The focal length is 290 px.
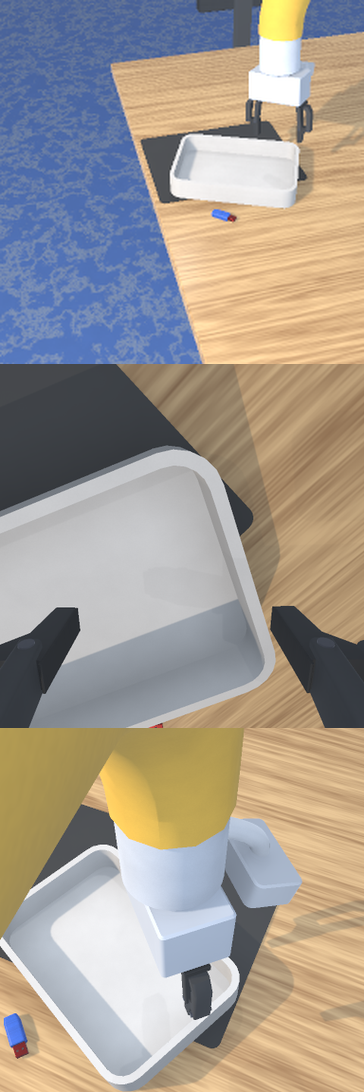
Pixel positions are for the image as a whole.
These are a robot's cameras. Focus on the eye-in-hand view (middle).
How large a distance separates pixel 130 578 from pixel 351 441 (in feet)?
0.52

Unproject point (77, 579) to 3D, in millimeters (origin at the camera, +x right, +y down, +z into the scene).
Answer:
(-67, 22, 184)

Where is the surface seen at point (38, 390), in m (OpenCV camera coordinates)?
(-0.073, -0.079, 0.146)

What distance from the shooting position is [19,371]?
0.14 meters

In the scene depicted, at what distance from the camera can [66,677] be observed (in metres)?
0.21

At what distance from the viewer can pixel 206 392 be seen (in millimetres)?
160

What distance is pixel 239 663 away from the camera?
206 mm

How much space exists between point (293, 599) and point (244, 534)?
0.07 m

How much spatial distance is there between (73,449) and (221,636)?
159mm

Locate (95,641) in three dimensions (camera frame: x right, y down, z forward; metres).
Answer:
(-0.060, 0.067, 0.203)

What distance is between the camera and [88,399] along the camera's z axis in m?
0.15

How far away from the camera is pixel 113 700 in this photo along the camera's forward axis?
0.21 m

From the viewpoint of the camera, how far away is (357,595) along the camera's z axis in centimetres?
22.4

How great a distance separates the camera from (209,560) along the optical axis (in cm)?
19.2

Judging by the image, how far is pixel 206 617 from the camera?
208 mm

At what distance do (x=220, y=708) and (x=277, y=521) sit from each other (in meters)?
0.17
